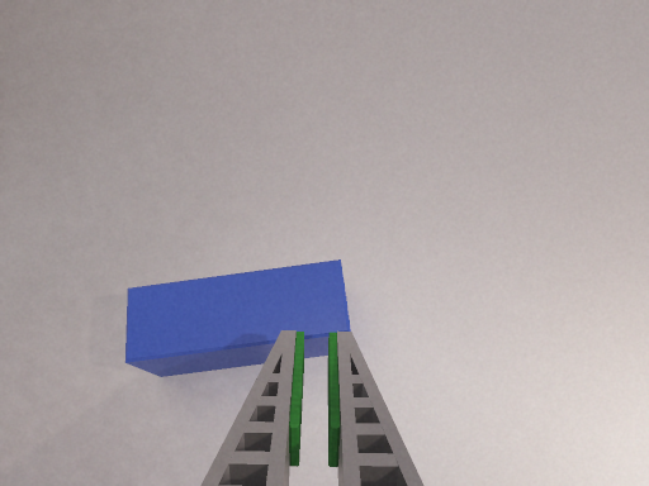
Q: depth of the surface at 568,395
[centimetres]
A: 16.5 centimeters
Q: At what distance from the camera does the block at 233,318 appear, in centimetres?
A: 15.3 centimeters
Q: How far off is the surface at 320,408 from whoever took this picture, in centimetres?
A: 17.0 centimeters
